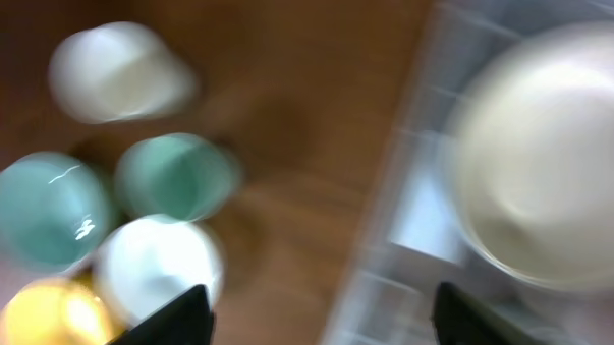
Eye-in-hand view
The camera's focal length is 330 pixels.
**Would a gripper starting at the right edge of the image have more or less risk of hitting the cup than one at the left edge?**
less

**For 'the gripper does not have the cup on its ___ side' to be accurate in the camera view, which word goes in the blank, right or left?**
right

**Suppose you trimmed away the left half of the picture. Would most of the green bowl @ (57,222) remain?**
no

